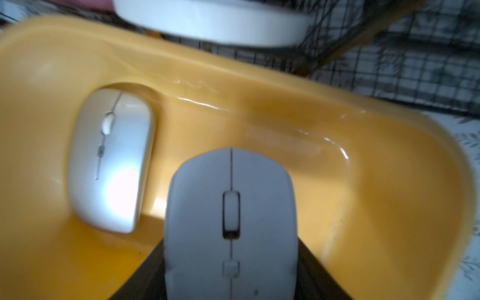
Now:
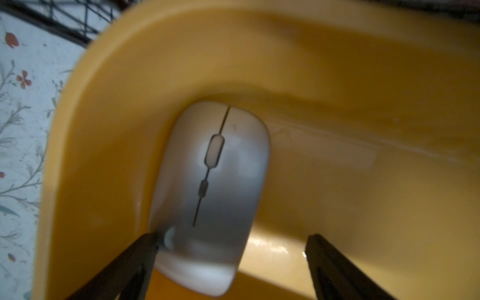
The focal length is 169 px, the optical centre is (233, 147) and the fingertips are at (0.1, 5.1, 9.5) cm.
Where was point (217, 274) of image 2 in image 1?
[122, 214]
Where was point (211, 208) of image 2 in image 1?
[108, 164]
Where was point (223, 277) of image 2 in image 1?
[128, 216]
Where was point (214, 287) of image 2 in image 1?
[123, 225]
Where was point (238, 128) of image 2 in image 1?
[126, 106]
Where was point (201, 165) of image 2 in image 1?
[99, 134]
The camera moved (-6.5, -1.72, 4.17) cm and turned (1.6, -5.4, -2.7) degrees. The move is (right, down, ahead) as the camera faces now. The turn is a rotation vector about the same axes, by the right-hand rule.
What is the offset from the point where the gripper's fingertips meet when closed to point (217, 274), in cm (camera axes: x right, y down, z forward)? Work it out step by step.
Match in image 1: (122, 214)
Lens distortion: small
Corrected for the turn = (122, 214) rotated by (-1.6, 5.4, 2.7) degrees = (140, 211)
Parallax in x = 140 - 217 = -77 px
Pixels from centre = 140 - 233 = -93 px
Depth = (focal length * move right - pixels from centre * move ahead) / parallax = (169 * (-6.5) - (-93) * 4.17) / (-77) = (-1098.5 - (-387.81)) / (-77) = -710.69 / (-77) = 9.2 cm
Right of the camera: about -0.9 cm
Down from the camera: about 6.5 cm
Offset = (right, down, depth) - fingertips = (-0.9, 6.5, 9.2) - (0.1, 5.1, 9.5) = (-1.0, 1.4, -0.3) cm
Is that point where the fingertips would close? maybe
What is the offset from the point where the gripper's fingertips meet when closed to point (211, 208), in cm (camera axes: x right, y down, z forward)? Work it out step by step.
Match in image 1: (108, 164)
Lens distortion: small
Corrected for the turn = (108, 164) rotated by (-1.6, 5.4, 2.7) degrees = (130, 162)
Parallax in x = 130 - 211 = -81 px
Pixels from centre = 130 - 233 = -103 px
Depth = (focal length * move right - pixels from centre * move ahead) / parallax = (169 * (-6.5) - (-103) * 4.17) / (-81) = (-1098.5 - (-429.51)) / (-81) = -668.99 / (-81) = 8.3 cm
Right of the camera: about -1.1 cm
Down from the camera: about 2.8 cm
Offset = (right, down, depth) - fingertips = (-1.1, 2.8, 8.3) - (0.1, 5.1, 9.5) = (-1.2, -2.3, -1.2) cm
Is that point where the fingertips would close? no
